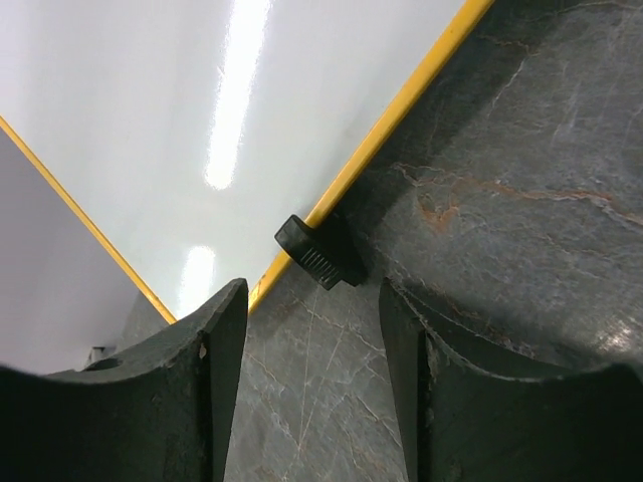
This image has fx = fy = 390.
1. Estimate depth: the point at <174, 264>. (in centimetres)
About 21cm from the camera.
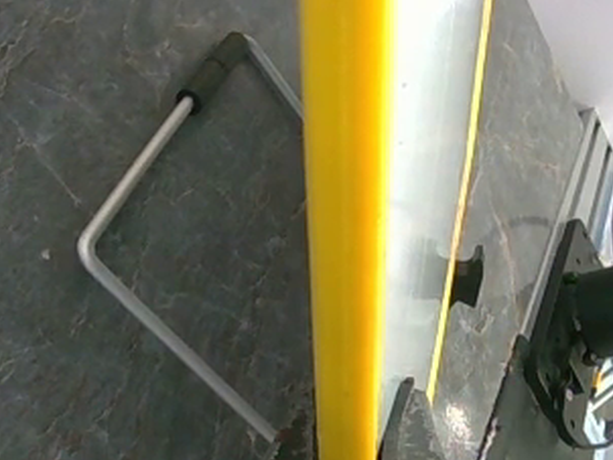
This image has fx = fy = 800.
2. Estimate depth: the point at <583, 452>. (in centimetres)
About 51cm from the camera.
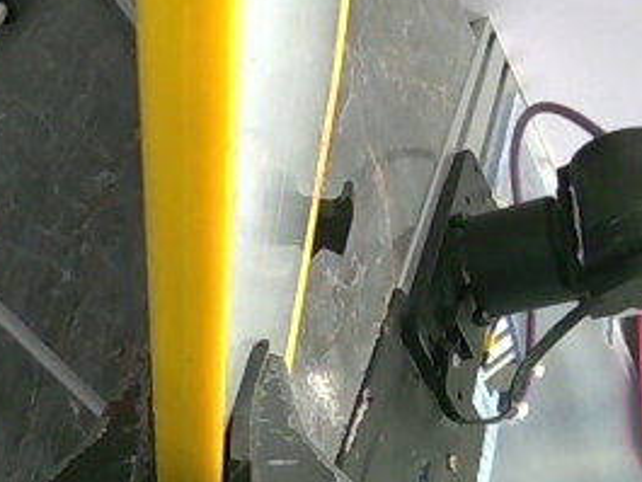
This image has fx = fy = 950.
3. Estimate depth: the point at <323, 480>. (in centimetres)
About 10cm from the camera.
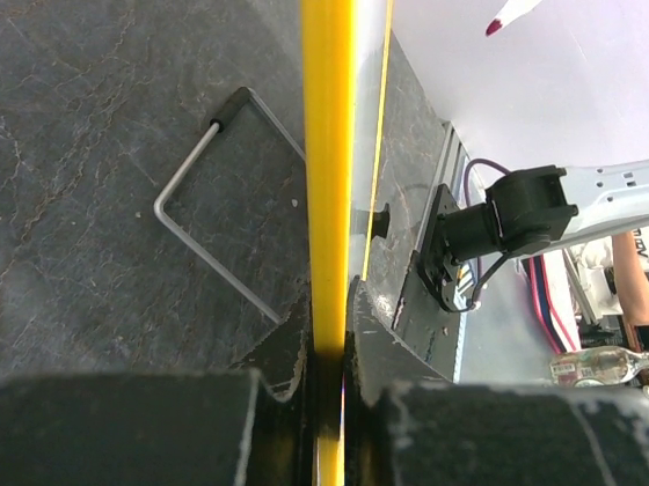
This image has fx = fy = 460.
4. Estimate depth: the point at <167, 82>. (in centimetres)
About 28cm from the camera.
